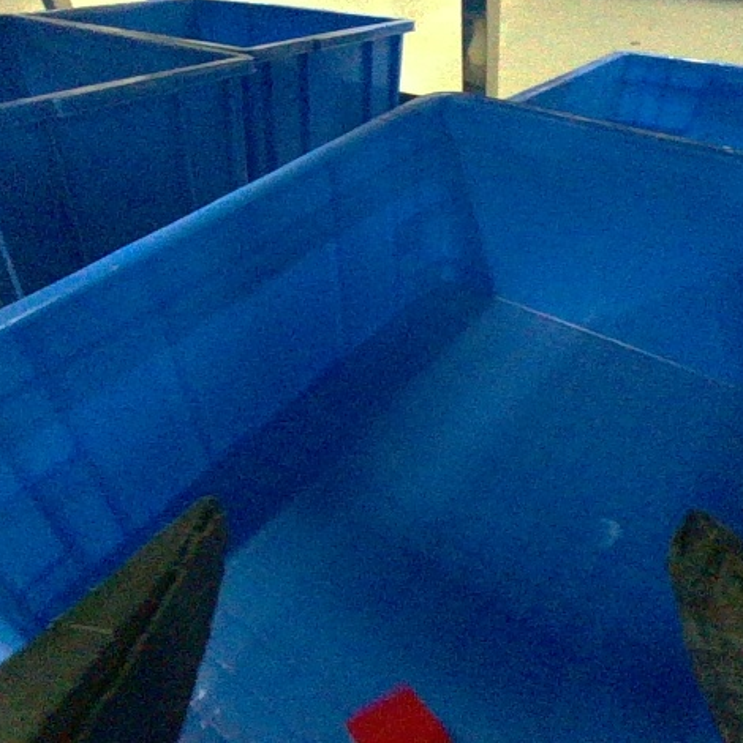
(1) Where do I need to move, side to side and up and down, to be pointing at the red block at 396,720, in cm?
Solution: left 0.7, then down 21.4
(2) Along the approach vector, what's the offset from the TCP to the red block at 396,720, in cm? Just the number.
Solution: 9.8
